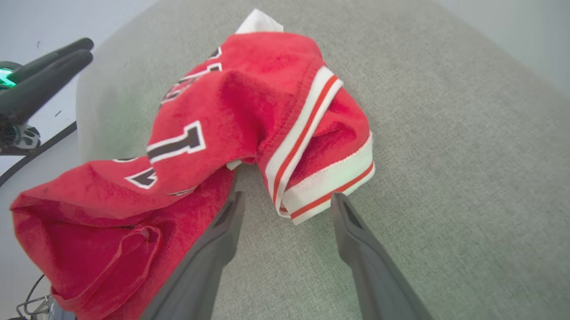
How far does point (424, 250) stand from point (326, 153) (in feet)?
0.32

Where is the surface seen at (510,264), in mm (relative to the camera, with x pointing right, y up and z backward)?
(142, -56, -133)

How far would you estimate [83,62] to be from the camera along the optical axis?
18.9 centimetres

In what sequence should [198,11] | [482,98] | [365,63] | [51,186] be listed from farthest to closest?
1. [198,11]
2. [365,63]
3. [482,98]
4. [51,186]

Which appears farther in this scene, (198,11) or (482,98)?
(198,11)

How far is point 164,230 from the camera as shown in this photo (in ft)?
0.62

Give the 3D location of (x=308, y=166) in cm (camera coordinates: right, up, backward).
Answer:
(1.3, 0.6, -12.7)

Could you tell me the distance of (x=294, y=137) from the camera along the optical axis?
0.12 m

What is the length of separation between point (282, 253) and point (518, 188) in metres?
0.18

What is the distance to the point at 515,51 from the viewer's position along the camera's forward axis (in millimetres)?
196

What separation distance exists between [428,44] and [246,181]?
22.6 centimetres

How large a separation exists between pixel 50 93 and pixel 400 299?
282mm

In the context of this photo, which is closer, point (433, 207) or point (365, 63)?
point (433, 207)

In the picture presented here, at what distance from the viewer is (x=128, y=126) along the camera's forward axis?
0.917 feet

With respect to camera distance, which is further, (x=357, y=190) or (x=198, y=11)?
(x=198, y=11)

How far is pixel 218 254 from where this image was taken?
7.8cm

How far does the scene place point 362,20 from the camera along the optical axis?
0.25 meters

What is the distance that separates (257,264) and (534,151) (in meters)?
0.23

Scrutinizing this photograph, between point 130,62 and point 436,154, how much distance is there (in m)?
0.42

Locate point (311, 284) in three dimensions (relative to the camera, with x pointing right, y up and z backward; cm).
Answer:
(1.8, -7.9, -15.9)

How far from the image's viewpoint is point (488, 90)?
184 millimetres

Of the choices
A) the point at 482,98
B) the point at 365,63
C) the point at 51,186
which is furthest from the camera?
the point at 365,63

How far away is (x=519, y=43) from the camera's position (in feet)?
0.65
